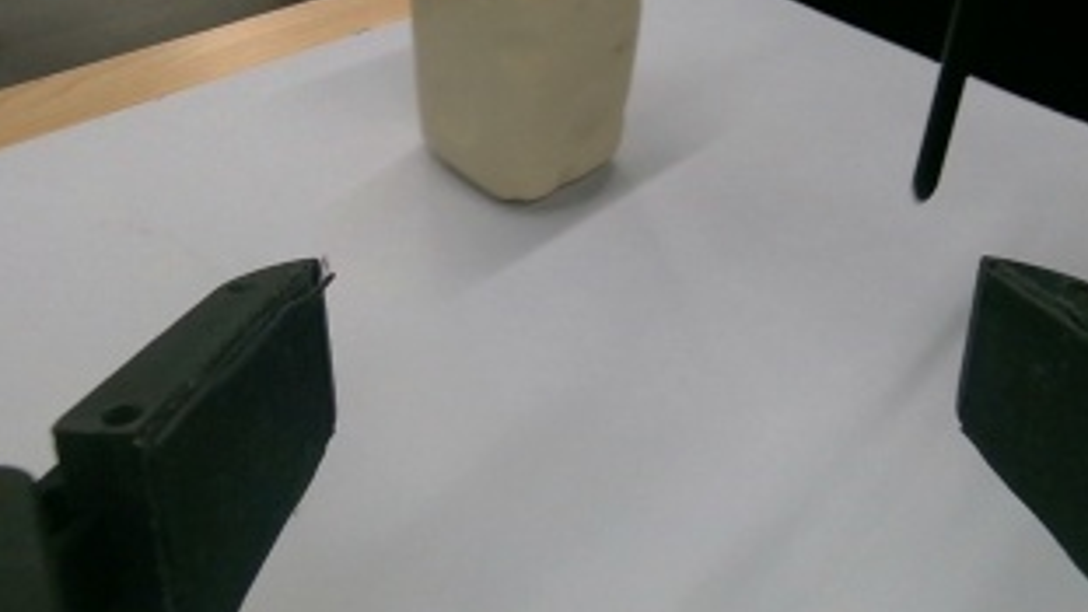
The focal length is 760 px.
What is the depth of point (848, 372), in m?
0.296
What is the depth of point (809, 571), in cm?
23.6
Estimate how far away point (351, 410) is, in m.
0.267
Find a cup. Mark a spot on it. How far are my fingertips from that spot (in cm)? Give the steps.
Where the fingertips would meet: at (632, 302), depth ≈ 11.4 cm
Cup: at (488, 92), depth ≈ 31.3 cm
Forward = object depth - fingertip depth = 31.3 - 11.4 = 19.9 cm
Right of the fingertips ≈ -4.2 cm
Down from the fingertips ≈ -7.3 cm
Straight-line distance = sqrt(forward^2 + right^2 + down^2) = sqrt(19.9^2 + (-4.2)^2 + (-7.3)^2) = 21.6 cm
